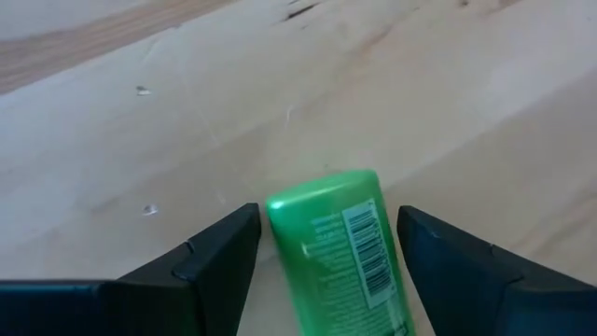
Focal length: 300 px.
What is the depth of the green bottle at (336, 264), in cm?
8.9
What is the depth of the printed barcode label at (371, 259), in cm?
8.9
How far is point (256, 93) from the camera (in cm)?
10.2
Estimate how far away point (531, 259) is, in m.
0.128
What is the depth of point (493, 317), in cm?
6.1
